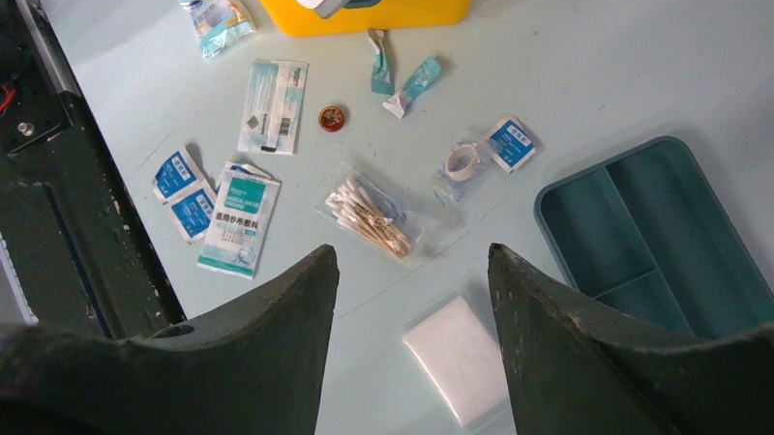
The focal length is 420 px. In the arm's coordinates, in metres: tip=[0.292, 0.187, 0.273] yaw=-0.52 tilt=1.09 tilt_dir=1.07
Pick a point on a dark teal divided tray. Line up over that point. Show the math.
Dark teal divided tray: pixel (678, 213)
Spot straight below the gripper: (422, 276)
Offset right in the image ≈ 0.245 m
Offset up in the image ≈ 0.059 m
Image right, in the arm's axes = (cos(yaw), sin(yaw)) = (cos(-0.52), sin(-0.52)) = (0.868, -0.497)
Image up, in the arm's axes = (-sin(yaw), cos(yaw)) = (0.497, 0.868)
Move = offset right × image right + offset up × image up = 0.245 × (0.868, -0.497) + 0.059 × (0.497, 0.868) = (0.242, -0.071) m
Goal = tip + move = (0.292, 0.187) + (0.242, -0.071) = (0.534, 0.116) m
Length of the move = √(0.242² + (-0.071)²) = 0.252 m
Lined up before moving (within 0.02 m)? 0.252 ≥ 0.02, so no
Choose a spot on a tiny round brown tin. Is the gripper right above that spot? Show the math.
Tiny round brown tin: pixel (332, 118)
Spot straight below the gripper: (422, 276)
Offset right in the image ≈ -0.092 m
Offset up in the image ≈ 0.159 m
Image right, in the arm's axes = (cos(yaw), sin(yaw)) = (cos(-0.52), sin(-0.52)) = (0.868, -0.497)
Image up, in the arm's axes = (-sin(yaw), cos(yaw)) = (0.497, 0.868)
Move = offset right × image right + offset up × image up = -0.092 × (0.868, -0.497) + 0.159 × (0.497, 0.868) = (-0.001, 0.184) m
Goal = tip + move = (0.292, 0.187) + (-0.001, 0.184) = (0.291, 0.371) m
Length of the move = √((-0.001)² + 0.184²) = 0.184 m
Lined up (within 0.02 m)? 0.184 ≥ 0.02, so no
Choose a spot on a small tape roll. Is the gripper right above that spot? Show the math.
Small tape roll: pixel (461, 161)
Spot straight below the gripper: (422, 276)
Offset right in the image ≈ 0.040 m
Offset up in the image ≈ 0.114 m
Image right, in the arm's axes = (cos(yaw), sin(yaw)) = (cos(-0.52), sin(-0.52)) = (0.868, -0.497)
Image up, in the arm's axes = (-sin(yaw), cos(yaw)) = (0.497, 0.868)
Move = offset right × image right + offset up × image up = 0.040 × (0.868, -0.497) + 0.114 × (0.497, 0.868) = (0.091, 0.079) m
Goal = tip + move = (0.292, 0.187) + (0.091, 0.079) = (0.383, 0.266) m
Length of the move = √(0.091² + 0.079²) = 0.121 m
Lined up (within 0.02 m)? 0.121 ≥ 0.02, so no
